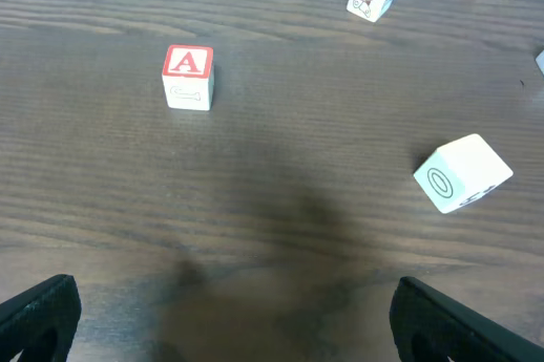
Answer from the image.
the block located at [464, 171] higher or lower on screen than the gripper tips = higher
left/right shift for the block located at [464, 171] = right by 12.6 centimetres
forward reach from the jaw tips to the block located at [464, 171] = 9.4 centimetres
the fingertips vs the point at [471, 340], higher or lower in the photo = higher
